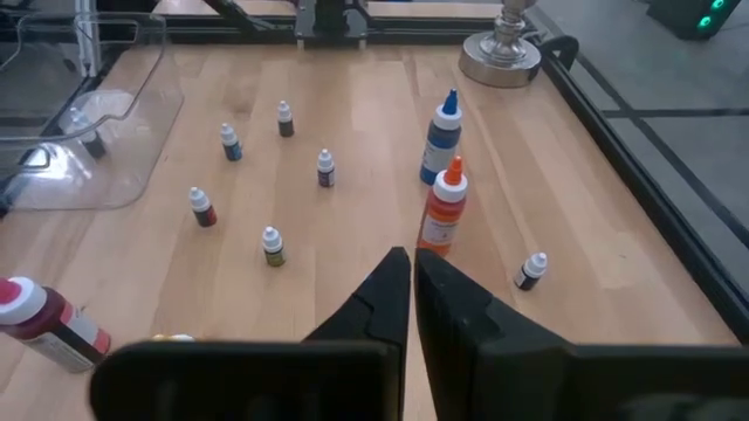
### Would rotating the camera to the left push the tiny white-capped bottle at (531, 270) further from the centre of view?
yes

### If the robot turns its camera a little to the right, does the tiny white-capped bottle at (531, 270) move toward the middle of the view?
yes

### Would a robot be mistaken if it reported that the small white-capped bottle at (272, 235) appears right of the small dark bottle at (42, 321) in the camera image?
no

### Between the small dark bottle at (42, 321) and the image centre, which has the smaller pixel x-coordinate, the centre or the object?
the object

